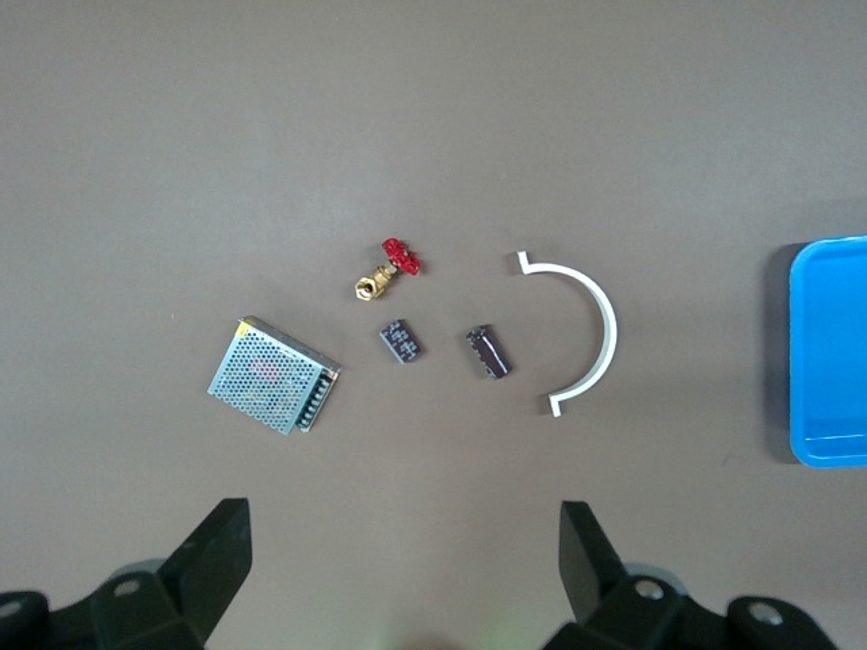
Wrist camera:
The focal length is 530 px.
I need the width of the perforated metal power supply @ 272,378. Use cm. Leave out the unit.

12.7

